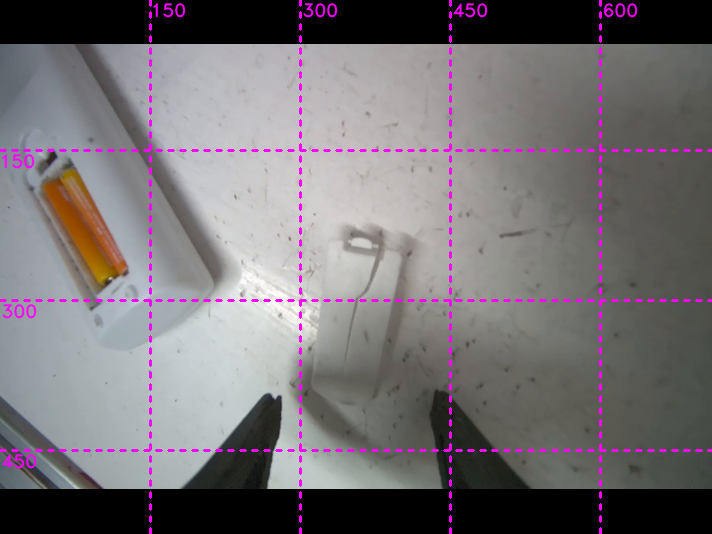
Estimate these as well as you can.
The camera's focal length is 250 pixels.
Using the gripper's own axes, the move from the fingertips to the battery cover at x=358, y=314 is 0.3 centimeters to the right, 2.7 centimeters up and 1.7 centimeters forward.
